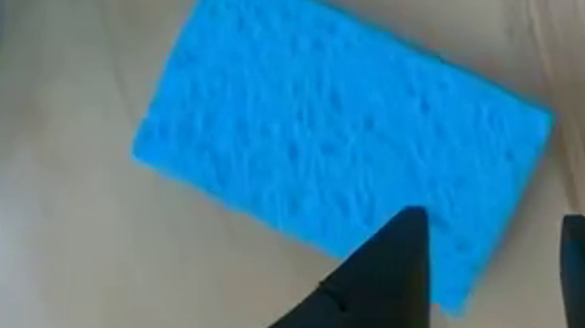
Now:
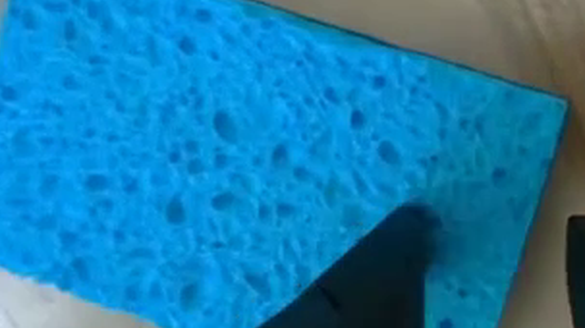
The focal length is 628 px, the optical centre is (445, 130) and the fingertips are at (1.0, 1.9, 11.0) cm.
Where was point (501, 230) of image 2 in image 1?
[504, 191]
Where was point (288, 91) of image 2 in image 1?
[382, 84]
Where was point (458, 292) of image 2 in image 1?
[473, 226]
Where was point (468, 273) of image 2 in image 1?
[479, 215]
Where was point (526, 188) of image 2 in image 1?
[524, 166]
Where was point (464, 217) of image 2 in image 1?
[482, 179]
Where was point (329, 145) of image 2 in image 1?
[403, 122]
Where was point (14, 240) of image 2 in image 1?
[178, 155]
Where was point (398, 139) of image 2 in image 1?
[449, 124]
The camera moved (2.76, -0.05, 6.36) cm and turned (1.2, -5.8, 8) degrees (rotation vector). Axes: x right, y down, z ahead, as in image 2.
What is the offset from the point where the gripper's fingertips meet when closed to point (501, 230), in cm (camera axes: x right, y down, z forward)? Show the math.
Match in image 1: (504, 191)
Lens distortion: small
Without the rotation = (504, 191) rotated by (-1.2, 5.8, -8) degrees = (578, 192)
Shift in x = 578 − 501 = 77 px
Pixels from centre = 578 − 445 = 133 px
Depth = (focal length × move right − pixels from centre × move ahead) ÷ shift = (628 × 2.76 − 133 × 6.36) ÷ 77 = (1733.28 − 845.88) ÷ 77 = 887.4 ÷ 77 = 11.5 cm
Right of the camera = (x − centre x) × depth ÷ focal length = (501 − 445) × 11.5 ÷ 628 = 1.0 cm
Down from the camera = (y − centre y) × depth ÷ focal length = (230 − 130) × 11.5 ÷ 628 = 1.8 cm
From the fingertips = (right, down, depth) − fingertips = (1.0, 1.8, 11.5) − (1.0, 1.9, 11.0) = (0.0, -0.1, 0.5) cm
Between the fingers? maybe
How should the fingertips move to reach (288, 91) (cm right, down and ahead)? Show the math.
Match in image 1: (382, 84)
Lens distortion: small
Without the rotation = (382, 84) rotated by (-1.2, 5.8, -8) degrees = (441, 102)
Shift in x = 441 − 288 = 153 px
Pixels from centre = 441 − 445 = -4 px
Depth = (focal length × move right − pixels from centre × move ahead) ÷ shift = (628 × 2.76 − (-4) × 6.36) ÷ 153 = (1733.28 − (-25.44)) ÷ 153 = 1758.72 ÷ 153 = 11.5 cm
Right of the camera = (x − centre x) × depth ÷ focal length = (288 − 445) × 11.5 ÷ 628 = -2.9 cm
Down from the camera = (y − centre y) × depth ÷ focal length = (91 − 130) × 11.5 ÷ 628 = -0.7 cm
From the fingertips = (right, down, depth) − fingertips = (-2.9, -0.7, 11.5) − (1.0, 1.9, 11.0) = (-3.9, -2.6, 0.5) cm
Between the fingers? no
